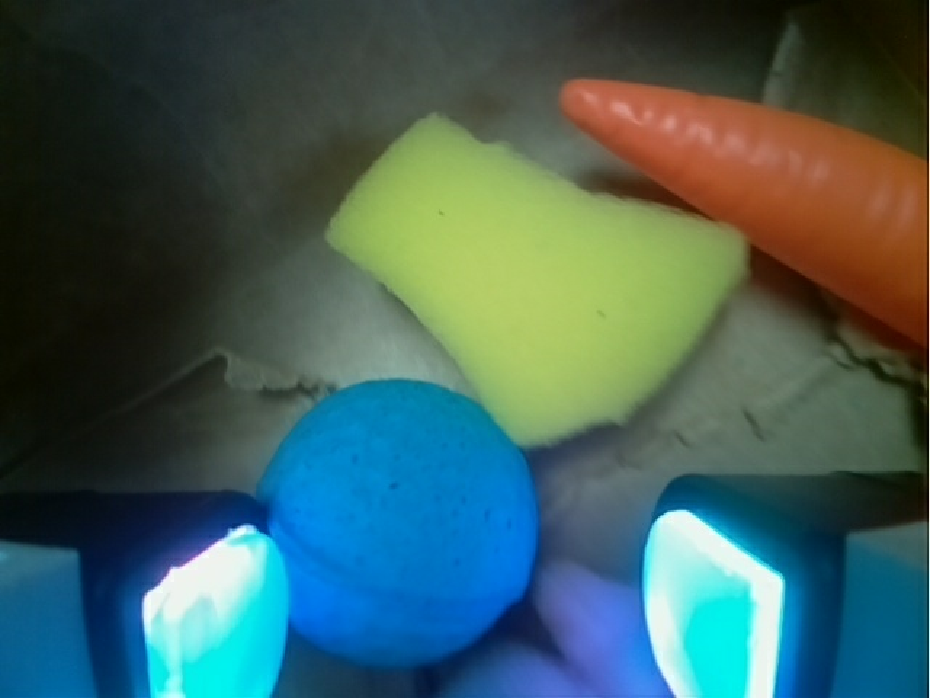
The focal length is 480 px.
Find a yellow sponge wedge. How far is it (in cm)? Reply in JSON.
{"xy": [538, 300], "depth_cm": 7.1}
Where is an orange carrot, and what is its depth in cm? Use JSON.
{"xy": [770, 175], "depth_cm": 6.9}
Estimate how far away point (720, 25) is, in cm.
9.5
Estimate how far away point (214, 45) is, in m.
0.079
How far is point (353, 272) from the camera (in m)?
0.100
